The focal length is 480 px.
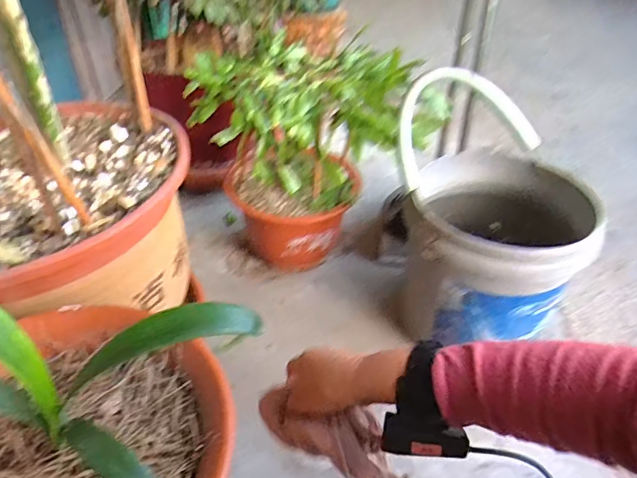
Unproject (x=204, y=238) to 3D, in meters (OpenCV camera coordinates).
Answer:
(-0.246, -0.001, 1.021)

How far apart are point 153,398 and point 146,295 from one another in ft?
0.649

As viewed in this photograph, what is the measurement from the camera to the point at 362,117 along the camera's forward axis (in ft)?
2.282

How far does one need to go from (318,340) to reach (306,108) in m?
0.390

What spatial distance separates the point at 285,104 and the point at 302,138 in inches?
2.63

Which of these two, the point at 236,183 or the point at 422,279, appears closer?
the point at 422,279

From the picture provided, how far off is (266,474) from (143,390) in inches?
12.09

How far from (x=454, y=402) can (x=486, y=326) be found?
0.368 metres

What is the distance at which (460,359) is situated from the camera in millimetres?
375

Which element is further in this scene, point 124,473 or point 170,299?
point 170,299

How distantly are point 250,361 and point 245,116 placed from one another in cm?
39.9

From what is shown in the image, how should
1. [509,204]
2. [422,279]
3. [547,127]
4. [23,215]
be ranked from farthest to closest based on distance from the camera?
[547,127] → [509,204] → [422,279] → [23,215]

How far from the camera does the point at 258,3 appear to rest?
0.888 m

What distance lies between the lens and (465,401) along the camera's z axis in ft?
1.208

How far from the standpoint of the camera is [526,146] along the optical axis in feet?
2.668

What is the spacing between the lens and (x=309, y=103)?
2.388ft

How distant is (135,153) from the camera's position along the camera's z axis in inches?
24.39

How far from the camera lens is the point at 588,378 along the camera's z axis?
32.3 centimetres

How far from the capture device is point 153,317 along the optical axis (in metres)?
0.343

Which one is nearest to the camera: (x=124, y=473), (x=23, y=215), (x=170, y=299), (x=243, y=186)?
(x=124, y=473)

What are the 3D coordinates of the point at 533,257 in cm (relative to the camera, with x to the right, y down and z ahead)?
(26.9, 2.3, 61.4)

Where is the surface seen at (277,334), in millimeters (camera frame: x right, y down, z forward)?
(-75, 170, 850)
